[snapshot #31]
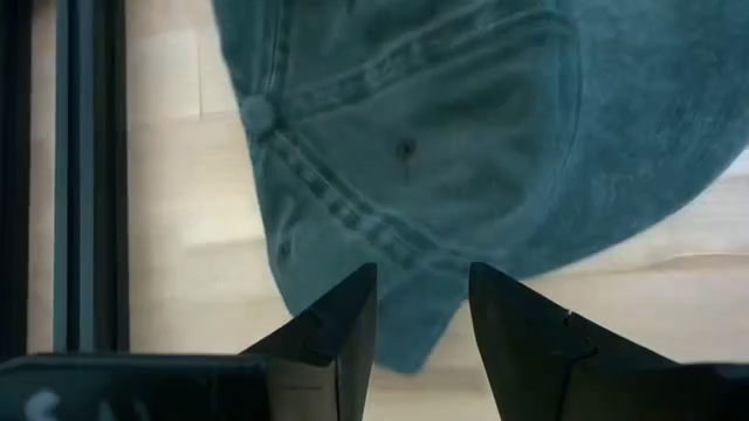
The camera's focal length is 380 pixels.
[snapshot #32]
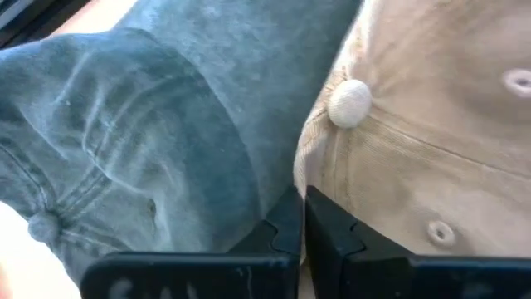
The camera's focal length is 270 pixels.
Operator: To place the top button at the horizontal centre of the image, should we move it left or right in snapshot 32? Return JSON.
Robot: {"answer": "left"}
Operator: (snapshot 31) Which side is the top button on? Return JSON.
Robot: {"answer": "left"}
